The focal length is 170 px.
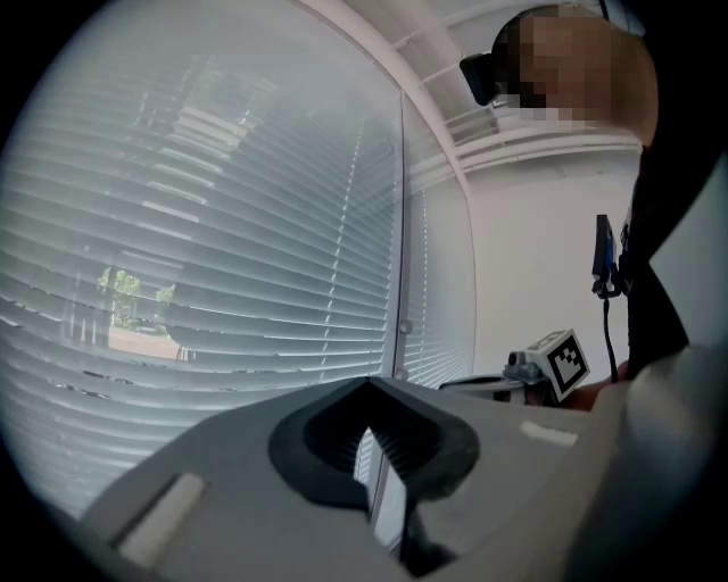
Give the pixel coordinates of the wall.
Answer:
(534,260)

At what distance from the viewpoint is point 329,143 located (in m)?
0.290

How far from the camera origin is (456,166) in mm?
1402

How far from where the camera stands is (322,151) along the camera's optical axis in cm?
27.8

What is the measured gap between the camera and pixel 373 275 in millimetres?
365

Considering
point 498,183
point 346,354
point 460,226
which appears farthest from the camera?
point 498,183

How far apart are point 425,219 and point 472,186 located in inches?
71.55

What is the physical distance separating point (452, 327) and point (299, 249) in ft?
2.447

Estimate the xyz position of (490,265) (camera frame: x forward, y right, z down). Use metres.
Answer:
(1.413, 1.170, -0.230)

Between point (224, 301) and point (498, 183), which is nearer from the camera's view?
point (224, 301)

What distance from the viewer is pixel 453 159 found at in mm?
1335

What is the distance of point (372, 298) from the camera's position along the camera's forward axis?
35.7 centimetres

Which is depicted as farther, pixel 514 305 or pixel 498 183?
pixel 498 183

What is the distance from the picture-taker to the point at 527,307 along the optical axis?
115.9 centimetres

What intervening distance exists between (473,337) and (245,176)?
1.459 m

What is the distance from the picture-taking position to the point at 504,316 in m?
1.245

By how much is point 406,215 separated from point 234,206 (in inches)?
17.62

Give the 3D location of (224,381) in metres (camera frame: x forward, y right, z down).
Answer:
(0.154, -0.167, 0.108)
